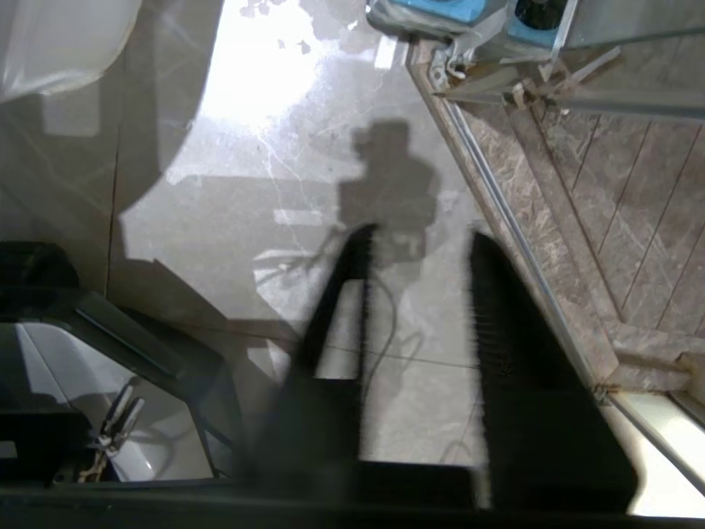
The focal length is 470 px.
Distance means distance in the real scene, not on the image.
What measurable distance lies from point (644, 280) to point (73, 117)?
0.89 metres

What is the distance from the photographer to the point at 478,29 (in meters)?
0.47

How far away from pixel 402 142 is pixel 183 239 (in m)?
0.34

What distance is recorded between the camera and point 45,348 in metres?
0.48

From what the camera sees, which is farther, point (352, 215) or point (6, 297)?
point (352, 215)

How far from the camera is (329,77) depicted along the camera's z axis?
0.62 metres

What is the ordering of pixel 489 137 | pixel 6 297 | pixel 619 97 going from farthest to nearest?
pixel 489 137, pixel 6 297, pixel 619 97

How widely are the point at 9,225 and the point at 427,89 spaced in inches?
23.02

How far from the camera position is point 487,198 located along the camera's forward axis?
681 millimetres

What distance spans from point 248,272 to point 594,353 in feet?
1.93

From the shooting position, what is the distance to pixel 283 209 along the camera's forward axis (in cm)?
67.8

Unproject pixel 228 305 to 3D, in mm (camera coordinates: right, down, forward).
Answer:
(-183, 60, 708)

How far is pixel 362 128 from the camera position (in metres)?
0.65

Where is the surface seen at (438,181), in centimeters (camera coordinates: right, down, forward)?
(12.8, -12.5, 69.5)

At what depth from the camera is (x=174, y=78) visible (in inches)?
23.75

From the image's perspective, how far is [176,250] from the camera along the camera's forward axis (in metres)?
0.68

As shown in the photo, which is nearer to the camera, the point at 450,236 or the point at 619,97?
the point at 619,97
